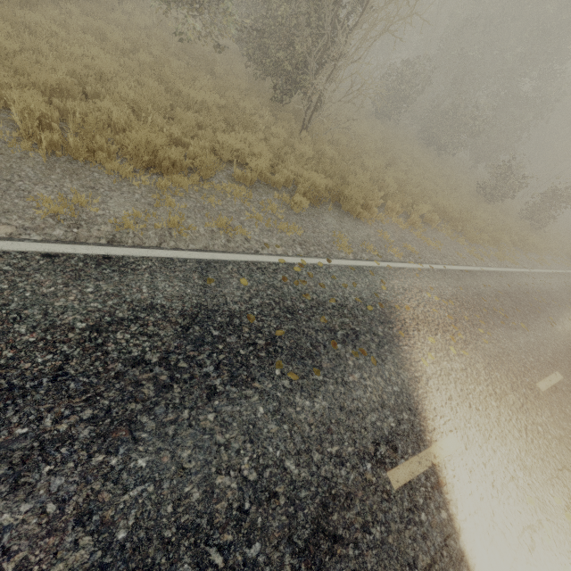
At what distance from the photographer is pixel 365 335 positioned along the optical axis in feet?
15.6

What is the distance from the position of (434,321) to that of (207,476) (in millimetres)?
5249

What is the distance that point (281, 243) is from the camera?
19.4ft

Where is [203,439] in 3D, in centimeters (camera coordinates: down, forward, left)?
(146, 270, 77)

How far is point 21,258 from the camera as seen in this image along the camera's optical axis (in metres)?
3.21

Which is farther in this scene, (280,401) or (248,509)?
(280,401)

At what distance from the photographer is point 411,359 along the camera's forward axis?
4.83 m

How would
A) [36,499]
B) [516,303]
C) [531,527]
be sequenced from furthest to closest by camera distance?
[516,303] → [531,527] → [36,499]

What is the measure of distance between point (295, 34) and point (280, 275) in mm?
11397

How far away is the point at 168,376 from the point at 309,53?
12846 mm

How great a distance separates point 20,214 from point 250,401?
152 inches

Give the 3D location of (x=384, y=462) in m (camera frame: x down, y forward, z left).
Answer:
(2.07, 3.33, -1.15)

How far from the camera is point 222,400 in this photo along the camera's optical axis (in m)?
3.02

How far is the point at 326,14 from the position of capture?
988cm

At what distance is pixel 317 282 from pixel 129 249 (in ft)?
10.0

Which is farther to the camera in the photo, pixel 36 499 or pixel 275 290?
pixel 275 290

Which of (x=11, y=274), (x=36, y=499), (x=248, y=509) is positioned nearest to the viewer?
(x=36, y=499)

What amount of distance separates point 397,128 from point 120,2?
21414 mm

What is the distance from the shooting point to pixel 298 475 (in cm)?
284

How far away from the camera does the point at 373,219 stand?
28.9 ft

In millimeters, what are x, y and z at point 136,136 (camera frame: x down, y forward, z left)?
(-2685, 5129, 2685)

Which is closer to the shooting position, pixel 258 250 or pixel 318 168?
pixel 258 250

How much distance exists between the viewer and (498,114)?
26.7 m
